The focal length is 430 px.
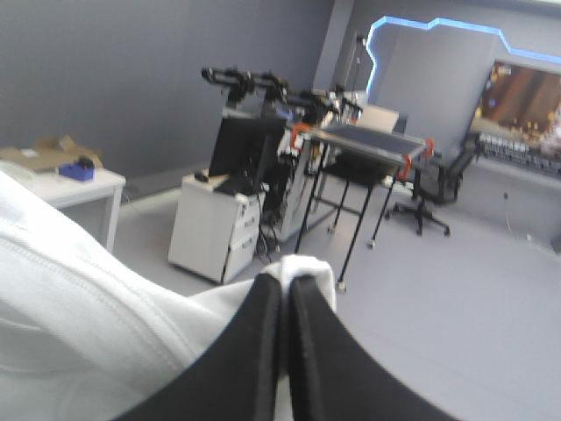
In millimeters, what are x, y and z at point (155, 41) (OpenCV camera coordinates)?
(-719, -862, 2529)

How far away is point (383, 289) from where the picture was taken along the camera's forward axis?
2682 mm

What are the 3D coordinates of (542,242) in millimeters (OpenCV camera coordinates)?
(2460, 491, 4096)

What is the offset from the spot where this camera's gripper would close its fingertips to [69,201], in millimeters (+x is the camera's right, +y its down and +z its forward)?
(-832, 12, 1606)

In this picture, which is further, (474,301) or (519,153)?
(519,153)

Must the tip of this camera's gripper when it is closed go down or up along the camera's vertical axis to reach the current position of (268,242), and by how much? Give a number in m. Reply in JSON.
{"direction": "down", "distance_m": 0.300}

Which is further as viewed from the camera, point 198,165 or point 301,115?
point 198,165

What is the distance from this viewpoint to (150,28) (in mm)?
2453

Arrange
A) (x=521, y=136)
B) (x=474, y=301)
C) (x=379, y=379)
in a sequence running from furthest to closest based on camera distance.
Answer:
(x=521, y=136) → (x=474, y=301) → (x=379, y=379)

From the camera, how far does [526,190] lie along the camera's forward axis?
160.28 inches

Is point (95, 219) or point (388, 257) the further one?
point (388, 257)

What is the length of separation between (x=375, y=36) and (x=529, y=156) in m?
1.71

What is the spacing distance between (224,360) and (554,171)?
434.0 cm

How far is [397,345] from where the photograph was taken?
219.6 centimetres

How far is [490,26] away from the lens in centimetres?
366.1

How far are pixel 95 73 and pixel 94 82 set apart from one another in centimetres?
4.8

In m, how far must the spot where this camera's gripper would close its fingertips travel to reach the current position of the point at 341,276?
2.60

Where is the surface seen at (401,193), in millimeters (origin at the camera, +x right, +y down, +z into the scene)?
(1241, 33, 4400)

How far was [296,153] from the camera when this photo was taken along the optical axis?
8.877 feet

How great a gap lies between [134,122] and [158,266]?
0.90 meters

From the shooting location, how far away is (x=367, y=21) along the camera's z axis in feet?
13.21

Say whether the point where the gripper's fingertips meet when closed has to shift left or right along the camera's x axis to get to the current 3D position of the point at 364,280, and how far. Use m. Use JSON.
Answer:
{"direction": "right", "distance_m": 0.535}

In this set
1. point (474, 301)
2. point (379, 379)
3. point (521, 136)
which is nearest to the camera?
point (379, 379)

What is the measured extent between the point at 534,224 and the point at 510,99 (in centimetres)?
123.3

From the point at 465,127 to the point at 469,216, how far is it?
38.12 inches

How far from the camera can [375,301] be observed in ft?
8.33

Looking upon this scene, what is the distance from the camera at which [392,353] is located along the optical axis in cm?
211.9
